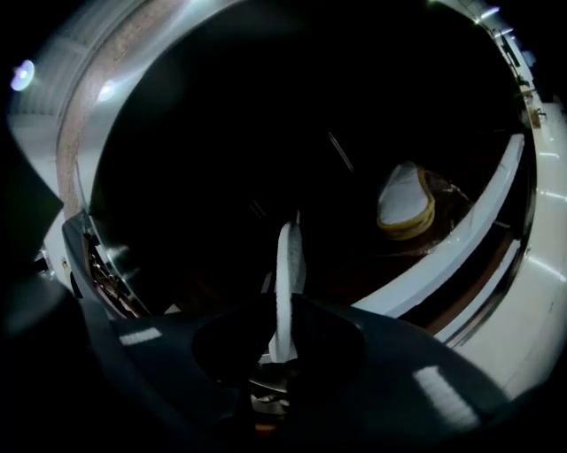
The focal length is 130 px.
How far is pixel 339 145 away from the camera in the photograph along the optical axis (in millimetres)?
373

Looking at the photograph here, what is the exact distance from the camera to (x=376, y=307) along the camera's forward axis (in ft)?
0.309

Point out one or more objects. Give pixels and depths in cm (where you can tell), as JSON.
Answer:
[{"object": "tan sole", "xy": [405, 204], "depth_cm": 13.5}, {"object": "white slipper", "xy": [286, 274]}]

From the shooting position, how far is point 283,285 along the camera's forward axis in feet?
0.333

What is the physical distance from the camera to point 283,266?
109 mm

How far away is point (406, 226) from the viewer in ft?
0.402
